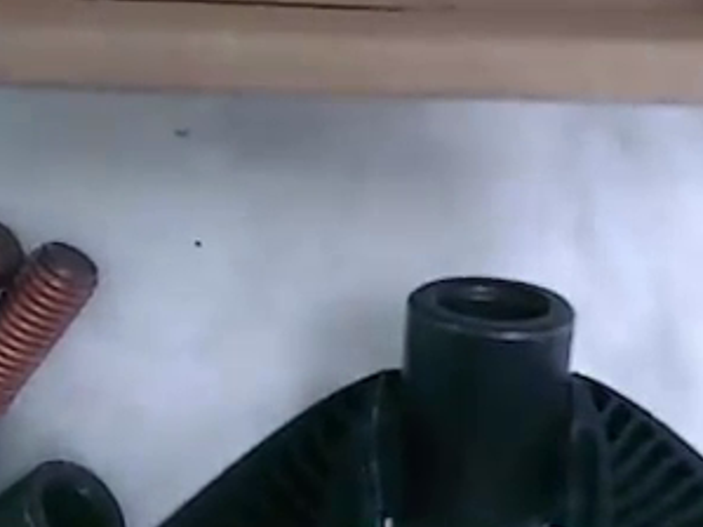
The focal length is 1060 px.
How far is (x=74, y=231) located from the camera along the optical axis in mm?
155

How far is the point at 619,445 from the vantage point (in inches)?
4.44

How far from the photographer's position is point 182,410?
15.8 cm

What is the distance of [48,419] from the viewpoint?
0.163m

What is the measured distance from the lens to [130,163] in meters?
0.150

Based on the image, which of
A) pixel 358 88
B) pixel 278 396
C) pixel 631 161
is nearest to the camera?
pixel 358 88

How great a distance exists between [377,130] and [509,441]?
47mm

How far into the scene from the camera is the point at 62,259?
0.151 meters

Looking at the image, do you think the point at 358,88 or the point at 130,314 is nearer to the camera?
the point at 358,88

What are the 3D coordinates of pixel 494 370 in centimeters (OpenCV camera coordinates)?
(1.5, 1.2, 11.4)

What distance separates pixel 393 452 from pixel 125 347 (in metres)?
0.051

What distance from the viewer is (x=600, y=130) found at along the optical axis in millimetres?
133

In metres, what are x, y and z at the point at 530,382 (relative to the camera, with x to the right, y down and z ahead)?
(0.019, 0.013, 0.115)

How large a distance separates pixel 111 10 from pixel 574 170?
5.9 cm

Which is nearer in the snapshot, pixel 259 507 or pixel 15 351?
pixel 259 507

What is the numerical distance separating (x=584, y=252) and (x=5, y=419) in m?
0.088

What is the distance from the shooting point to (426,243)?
0.143m

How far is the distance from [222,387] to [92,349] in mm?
19

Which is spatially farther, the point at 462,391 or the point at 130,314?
the point at 130,314

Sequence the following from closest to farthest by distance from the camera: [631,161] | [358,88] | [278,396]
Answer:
[358,88] < [631,161] < [278,396]

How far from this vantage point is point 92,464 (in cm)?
16.3

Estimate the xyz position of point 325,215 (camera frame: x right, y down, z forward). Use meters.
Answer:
(-0.003, -0.007, 0.145)
